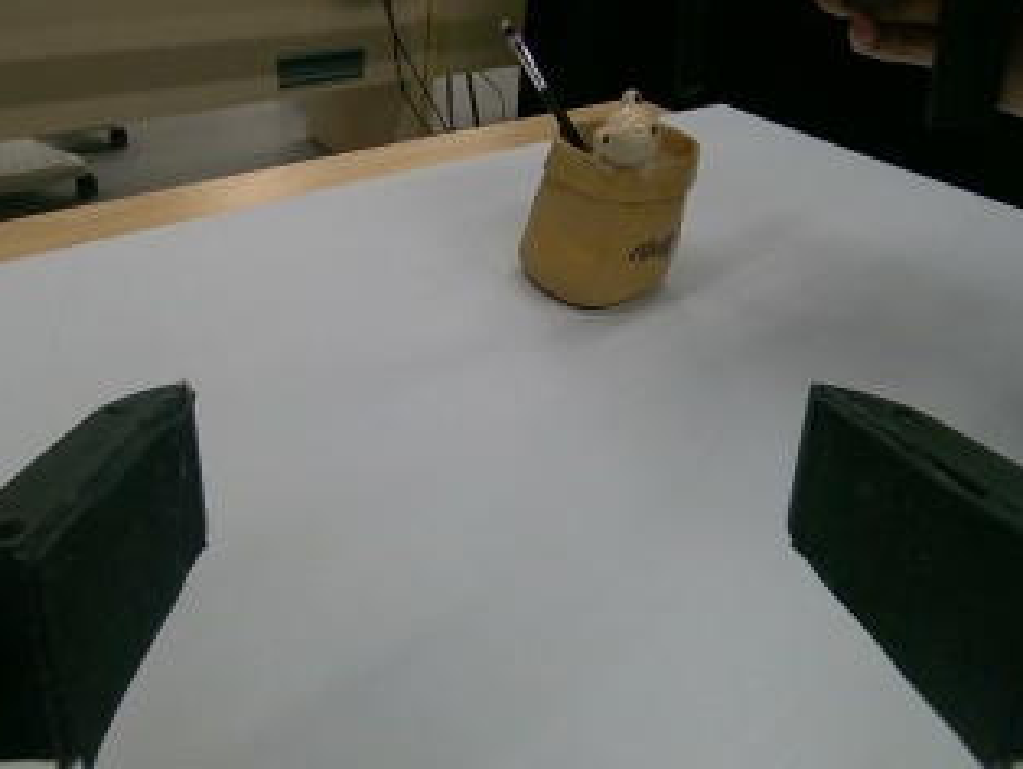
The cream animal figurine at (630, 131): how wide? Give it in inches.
About 1.0 inches, judging by the image.
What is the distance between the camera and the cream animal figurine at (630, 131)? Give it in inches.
It's roughly 12.2 inches from the lens.
